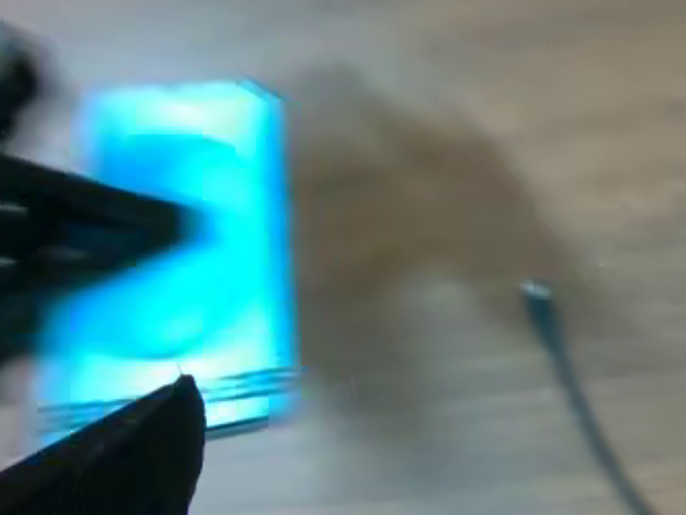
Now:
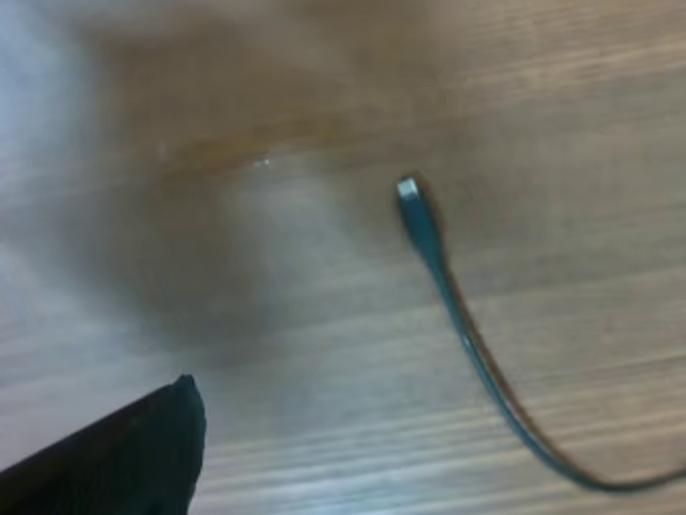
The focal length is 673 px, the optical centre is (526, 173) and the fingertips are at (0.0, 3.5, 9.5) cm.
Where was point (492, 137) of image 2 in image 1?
[603, 250]
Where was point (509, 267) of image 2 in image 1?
[617, 357]
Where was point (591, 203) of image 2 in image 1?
[684, 304]
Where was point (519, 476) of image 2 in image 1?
out of view
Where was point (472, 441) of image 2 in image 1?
[589, 507]
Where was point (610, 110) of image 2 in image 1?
out of view
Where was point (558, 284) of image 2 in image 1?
[659, 372]
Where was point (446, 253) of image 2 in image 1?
[565, 344]
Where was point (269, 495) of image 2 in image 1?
out of view
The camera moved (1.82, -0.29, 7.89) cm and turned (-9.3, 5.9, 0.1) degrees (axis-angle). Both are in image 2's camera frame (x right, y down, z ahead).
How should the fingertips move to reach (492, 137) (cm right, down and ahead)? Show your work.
Match in image 1: (603, 250)
Lens distortion: small
With the camera's turn undone = (603, 250) rotated by (9.3, -5.9, -0.1) degrees = (533, 140)
Disparity in x = 533 - 492 = 41 px
Pixels from centre = 533 - 526 = 7 px
Depth = (focal length * move right - pixels from centre * move ahead) / disparity = (673 * 1.82 - 7 * 7.89) / 41 = (1224.86 - 55.23) / 41 = 1169.63 / 41 = 28.5 cm
Right of the camera = (x - centre x) * depth / focal length = (492 - 526) * 28.5 / 673 = -1.4 cm
Down from the camera = (y - centre y) * depth / focal length = (137 - 173) * 28.5 / 673 = -1.5 cm
Offset = (right, down, depth) - fingertips = (-1.4, -1.5, 28.5) - (0.0, 3.5, 9.5) = (-1.4, -5.0, 19.0) cm
Between the fingers? no
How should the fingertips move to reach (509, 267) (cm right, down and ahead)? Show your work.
Match in image 1: (617, 357)
Lens distortion: small
With the camera's turn undone = (617, 357) rotated by (9.3, -5.9, -0.1) degrees = (546, 242)
Disparity in x = 546 - 509 = 37 px
Pixels from centre = 546 - 526 = 20 px
Depth = (focal length * move right - pixels from centre * move ahead) / disparity = (673 * 1.82 - 20 * 7.89) / 37 = (1224.86 - 157.8) / 37 = 1067.06 / 37 = 28.8 cm
Right of the camera = (x - centre x) * depth / focal length = (509 - 526) * 28.8 / 673 = -0.7 cm
Down from the camera = (y - centre y) * depth / focal length = (267 - 173) * 28.8 / 673 = 4.0 cm
Offset = (right, down, depth) - fingertips = (-0.7, 4.0, 28.8) - (0.0, 3.5, 9.5) = (-0.7, 0.5, 19.3) cm
Between the fingers? no
